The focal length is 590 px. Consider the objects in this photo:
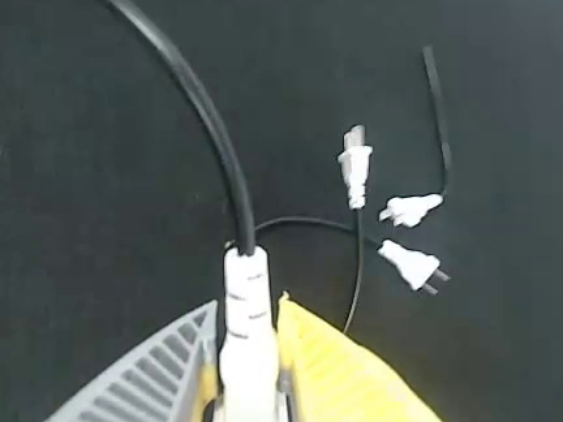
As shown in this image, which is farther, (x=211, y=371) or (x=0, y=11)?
(x=0, y=11)

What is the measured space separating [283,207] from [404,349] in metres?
0.13

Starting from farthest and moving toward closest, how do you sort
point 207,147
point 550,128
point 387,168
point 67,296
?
point 550,128
point 387,168
point 207,147
point 67,296

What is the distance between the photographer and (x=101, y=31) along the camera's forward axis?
1.132ft

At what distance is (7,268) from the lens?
11.64 inches

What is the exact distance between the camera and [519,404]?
1.476 ft

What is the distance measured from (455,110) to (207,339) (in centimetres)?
40.5

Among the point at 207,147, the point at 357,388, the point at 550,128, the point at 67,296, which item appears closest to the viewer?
the point at 357,388

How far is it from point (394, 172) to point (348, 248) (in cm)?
7.2

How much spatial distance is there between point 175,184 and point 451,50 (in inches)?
10.72

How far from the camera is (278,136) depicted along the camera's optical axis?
1.286 ft

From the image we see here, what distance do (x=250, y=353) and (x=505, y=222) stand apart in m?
0.41

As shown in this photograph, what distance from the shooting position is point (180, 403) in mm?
100

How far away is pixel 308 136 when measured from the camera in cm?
40.4

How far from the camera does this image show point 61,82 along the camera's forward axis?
0.33 meters

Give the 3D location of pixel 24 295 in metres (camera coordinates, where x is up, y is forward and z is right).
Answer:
(-0.043, 0.297, -0.130)

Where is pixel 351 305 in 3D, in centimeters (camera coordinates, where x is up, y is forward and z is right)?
(-6.3, 39.6, 4.7)

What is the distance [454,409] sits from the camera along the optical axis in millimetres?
419

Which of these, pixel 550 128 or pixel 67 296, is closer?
pixel 67 296

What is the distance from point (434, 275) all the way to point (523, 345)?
0.327 ft

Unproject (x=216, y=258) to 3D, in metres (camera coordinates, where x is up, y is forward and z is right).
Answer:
(-0.029, 0.354, -0.039)

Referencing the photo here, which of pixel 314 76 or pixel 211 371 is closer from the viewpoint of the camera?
pixel 211 371

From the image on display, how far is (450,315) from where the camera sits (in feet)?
1.43
